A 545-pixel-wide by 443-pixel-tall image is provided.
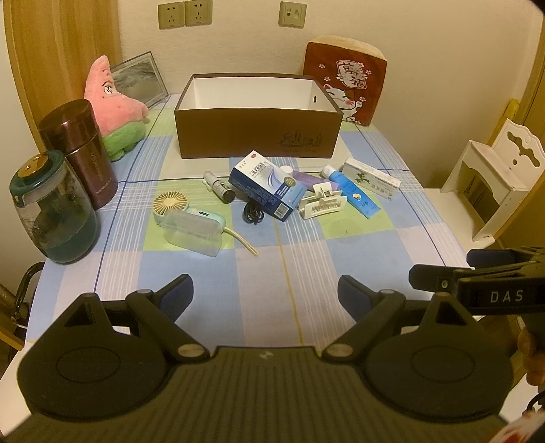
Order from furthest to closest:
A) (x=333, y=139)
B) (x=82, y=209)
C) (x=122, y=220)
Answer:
(x=333, y=139)
(x=122, y=220)
(x=82, y=209)

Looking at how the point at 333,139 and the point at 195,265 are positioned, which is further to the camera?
the point at 333,139

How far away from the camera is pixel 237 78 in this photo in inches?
24.42

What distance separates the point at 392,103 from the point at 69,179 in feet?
3.664

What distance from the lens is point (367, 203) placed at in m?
0.471

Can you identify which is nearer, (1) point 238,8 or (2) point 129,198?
(2) point 129,198

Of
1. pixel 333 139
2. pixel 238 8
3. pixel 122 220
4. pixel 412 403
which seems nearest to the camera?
pixel 412 403

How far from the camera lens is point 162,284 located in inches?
13.11

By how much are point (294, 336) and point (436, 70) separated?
116.1 centimetres

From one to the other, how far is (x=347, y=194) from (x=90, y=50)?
27.63 inches

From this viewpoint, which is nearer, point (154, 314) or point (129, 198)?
point (154, 314)

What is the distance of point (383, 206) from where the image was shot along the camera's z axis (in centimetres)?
47.6

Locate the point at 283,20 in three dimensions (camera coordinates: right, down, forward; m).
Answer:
(0.056, -0.626, 0.636)

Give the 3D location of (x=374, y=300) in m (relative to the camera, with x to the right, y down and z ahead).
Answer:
(0.045, 0.034, 0.094)

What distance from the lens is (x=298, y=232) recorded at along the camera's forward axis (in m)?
0.416

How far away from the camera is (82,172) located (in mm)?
351

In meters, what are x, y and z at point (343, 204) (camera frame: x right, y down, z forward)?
(0.139, -0.022, 0.448)

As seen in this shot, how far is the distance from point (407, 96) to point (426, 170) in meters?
0.535

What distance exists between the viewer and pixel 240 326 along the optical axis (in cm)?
30.3

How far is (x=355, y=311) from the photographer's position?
11.0cm

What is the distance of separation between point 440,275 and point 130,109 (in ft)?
1.979

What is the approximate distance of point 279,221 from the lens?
43.1cm

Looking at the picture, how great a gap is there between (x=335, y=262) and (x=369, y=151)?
36.7 centimetres
